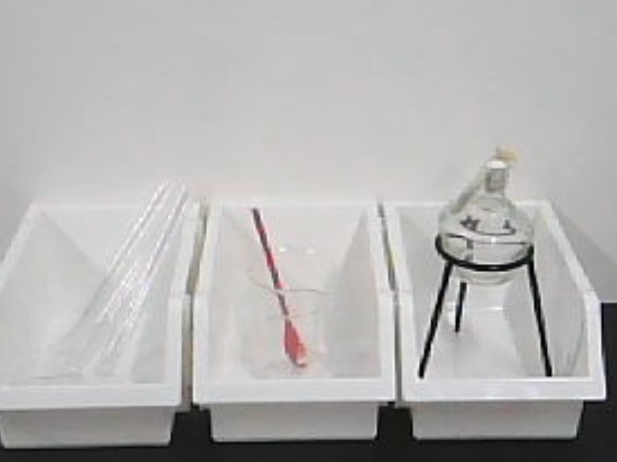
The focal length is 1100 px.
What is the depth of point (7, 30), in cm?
94.0
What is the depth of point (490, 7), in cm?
94.6
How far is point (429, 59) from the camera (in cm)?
96.2
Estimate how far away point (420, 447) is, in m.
0.867
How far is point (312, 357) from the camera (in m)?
0.957
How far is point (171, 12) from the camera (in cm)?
93.9
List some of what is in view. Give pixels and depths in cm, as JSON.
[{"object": "red stirring spatula", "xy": [297, 353], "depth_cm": 95.5}, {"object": "small beaker in bin", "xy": [312, 319], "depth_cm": 99.4}, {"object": "clear glass tubes", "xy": [86, 346], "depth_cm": 97.5}, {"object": "black tripod stand", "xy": [449, 268], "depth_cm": 101.7}, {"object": "round glass flask", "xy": [485, 236], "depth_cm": 92.6}]
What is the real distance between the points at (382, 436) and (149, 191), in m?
0.317
